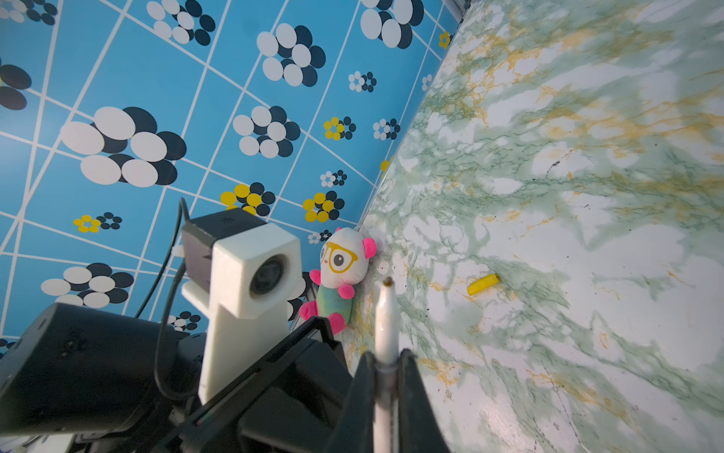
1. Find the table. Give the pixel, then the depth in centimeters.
(x=587, y=353), 22.7 cm
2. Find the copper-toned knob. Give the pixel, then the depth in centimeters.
Can't see any copper-toned knob
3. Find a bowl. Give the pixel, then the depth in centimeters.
Bowl not found
